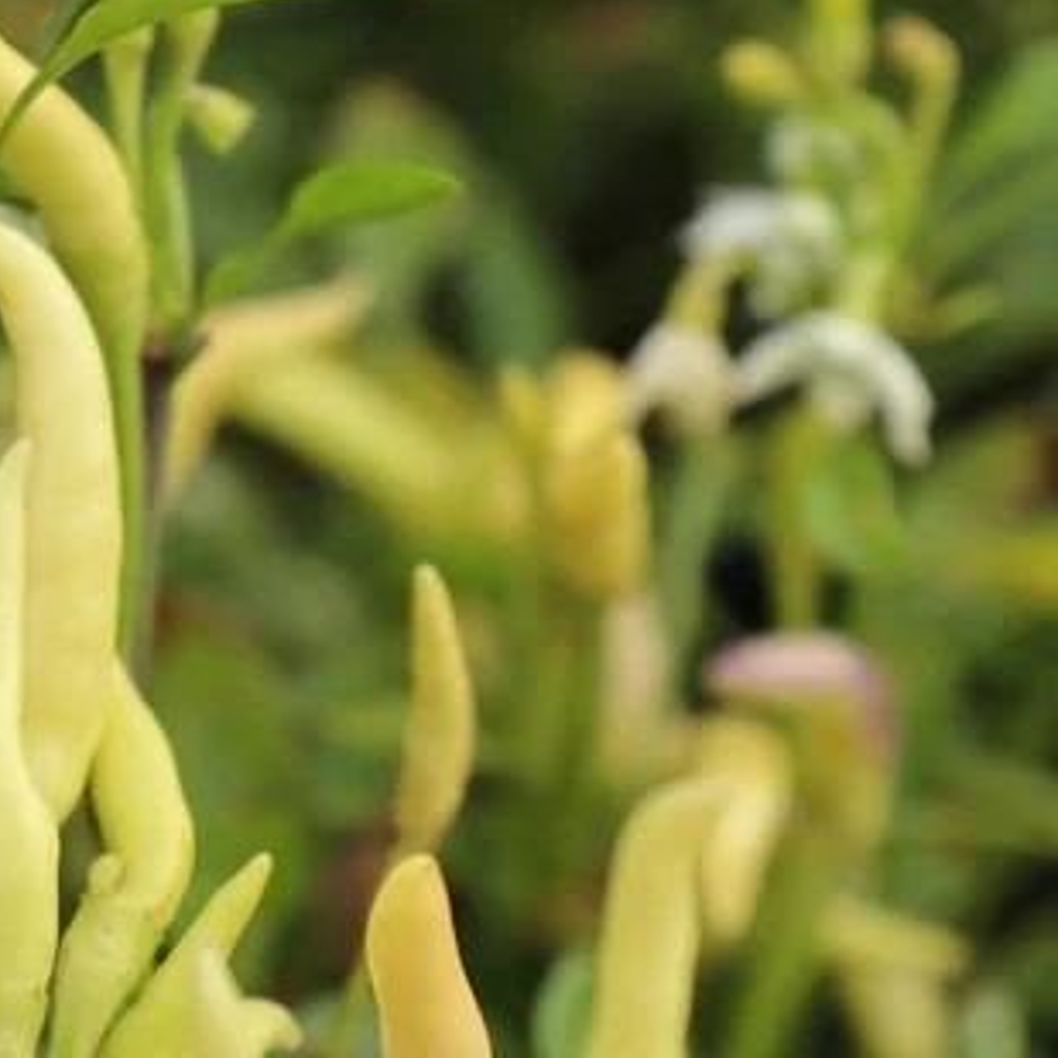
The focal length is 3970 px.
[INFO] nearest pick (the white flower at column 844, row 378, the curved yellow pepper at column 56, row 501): curved yellow pepper
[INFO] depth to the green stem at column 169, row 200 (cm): 33.9
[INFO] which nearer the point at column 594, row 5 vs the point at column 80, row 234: point at column 80, row 234
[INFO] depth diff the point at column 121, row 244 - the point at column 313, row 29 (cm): -41.3
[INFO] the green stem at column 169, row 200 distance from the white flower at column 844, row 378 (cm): 13.3
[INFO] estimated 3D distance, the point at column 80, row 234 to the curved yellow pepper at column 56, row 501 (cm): 3.0
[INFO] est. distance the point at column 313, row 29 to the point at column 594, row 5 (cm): 5.3
